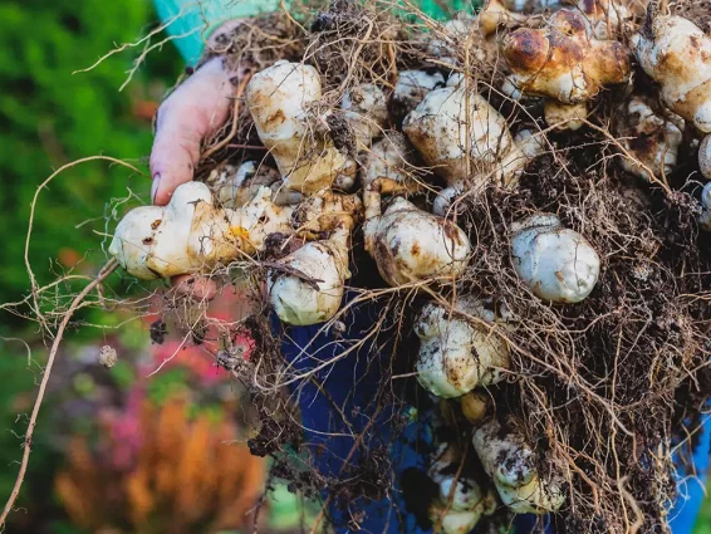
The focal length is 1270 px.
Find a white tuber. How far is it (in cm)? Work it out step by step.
Pixel: (216, 230)
Edges: (108, 250), (357, 205)
Span in pixels = √((357 - 108)² + (250 - 205)²) = 253 px
Actual span ≈ 14.7 cm
Distance from the camera = focal length × actual span / span in pixels = 1270 × 14.7 / 253 = 73.8 cm
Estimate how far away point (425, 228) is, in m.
0.71
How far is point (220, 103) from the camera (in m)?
0.83
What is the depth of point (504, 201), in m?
0.74
